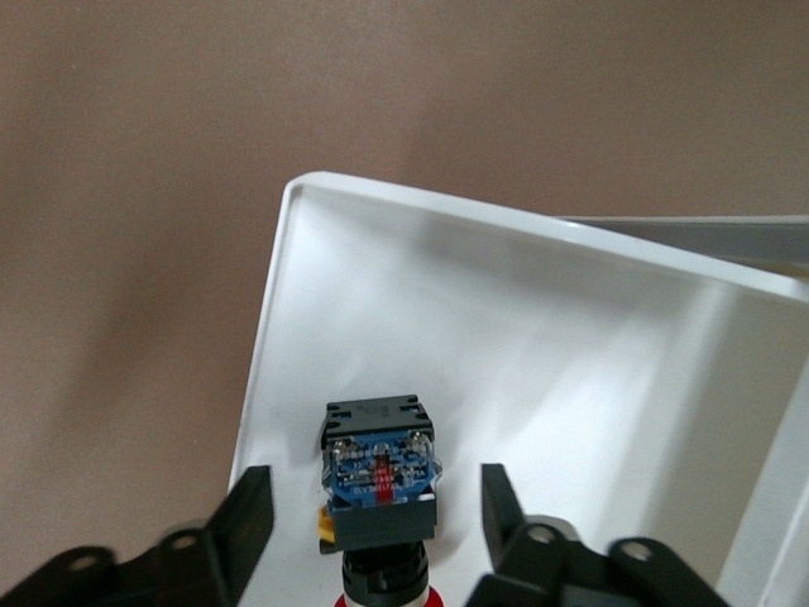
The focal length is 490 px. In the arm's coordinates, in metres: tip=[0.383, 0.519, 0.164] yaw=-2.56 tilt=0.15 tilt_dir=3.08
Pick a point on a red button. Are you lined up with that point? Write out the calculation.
Red button: pixel (379, 473)
Where the gripper would land: (375, 483)
Gap right in the image: about 0.001 m
Gap up in the image: about 0.015 m
Image right, in the arm's axes = (cos(yaw), sin(yaw)) = (cos(-2.56), sin(-2.56)) = (-0.836, -0.549)
Image up, in the arm's axes = (-sin(yaw), cos(yaw)) = (0.549, -0.836)
Move = gap right * image right + gap up * image up = 0.001 * (-0.836, -0.549) + 0.015 * (0.549, -0.836) = (0.007, -0.013) m
Target = tip + move = (0.383, 0.519) + (0.007, -0.013) = (0.390, 0.506) m
Distance to move = sqrt(0.007^2 + (-0.013)^2) = 0.015 m
Lined up (within 0.02 m)? 0.015 < 0.02, so yes
